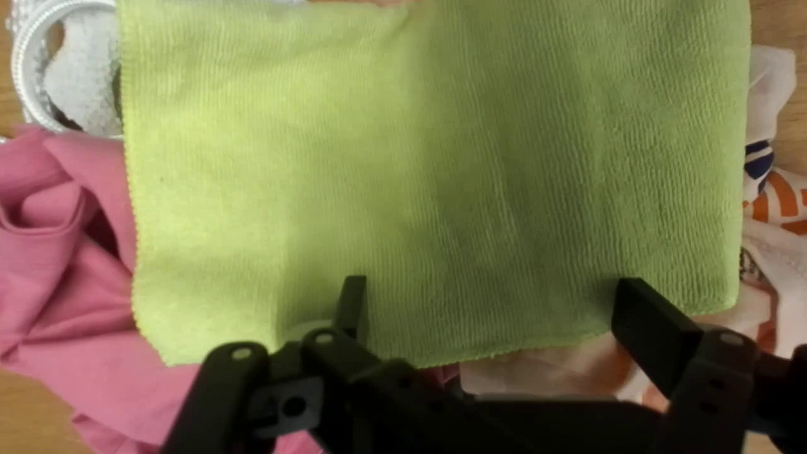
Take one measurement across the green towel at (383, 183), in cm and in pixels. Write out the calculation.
True size ≈ 21.8 cm
Edge pixels: (129, 183), (741, 183)
Size in the image = 741 − 129 = 612 px
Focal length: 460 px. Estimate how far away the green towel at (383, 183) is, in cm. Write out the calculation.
Depth = focal length × true size / size in the image = 460 × 21.8 / 612 = 16.4 cm
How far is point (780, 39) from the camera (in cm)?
22.3
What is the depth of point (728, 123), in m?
0.16
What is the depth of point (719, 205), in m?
0.16
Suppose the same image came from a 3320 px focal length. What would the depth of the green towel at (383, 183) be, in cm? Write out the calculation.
Depth = focal length × true size / size in the image = 3320 × 21.8 / 612 = 118.3 cm
